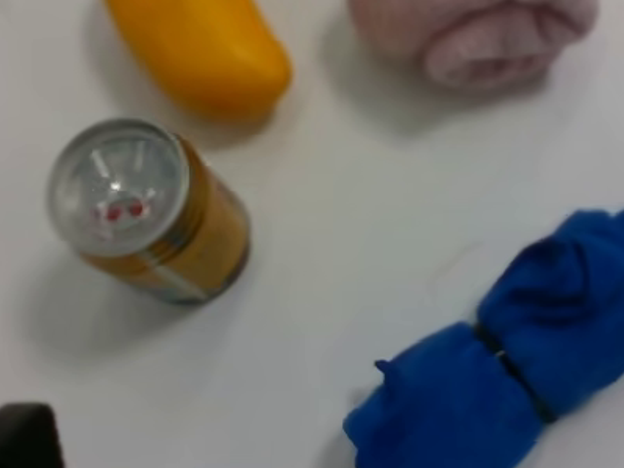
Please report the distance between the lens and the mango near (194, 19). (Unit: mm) It's roughly 481 mm from the lens.
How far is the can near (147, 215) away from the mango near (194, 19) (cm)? Around 12.5 cm, point to point.
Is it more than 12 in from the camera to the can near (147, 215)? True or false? true
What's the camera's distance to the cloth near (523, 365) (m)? 0.394 m, roughly.
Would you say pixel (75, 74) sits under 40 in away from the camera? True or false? true
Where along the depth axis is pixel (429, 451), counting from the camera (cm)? Depth: 38.8 cm.
